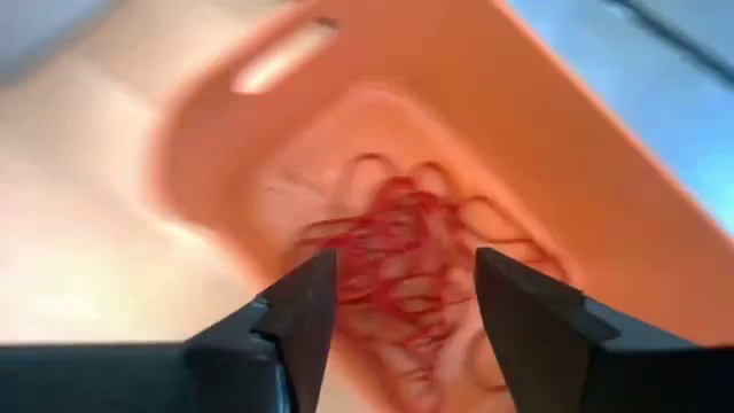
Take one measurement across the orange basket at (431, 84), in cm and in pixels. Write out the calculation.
True size ~ 18.6 cm
Opposite edges: (167, 119), (674, 181)
Size in pixels = sqrt((674 - 167)**2 + (181 - 119)**2) = 511 px
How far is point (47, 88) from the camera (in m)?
0.195
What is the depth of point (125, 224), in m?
0.188
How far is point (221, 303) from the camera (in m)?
0.187
